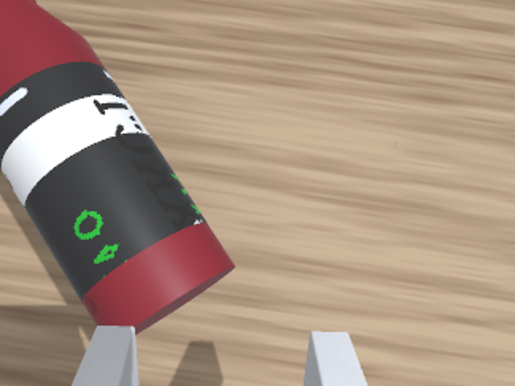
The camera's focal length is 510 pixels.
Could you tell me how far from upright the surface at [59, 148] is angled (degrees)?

84°

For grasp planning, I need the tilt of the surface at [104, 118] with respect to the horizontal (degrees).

35°

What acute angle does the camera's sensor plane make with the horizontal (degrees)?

15°

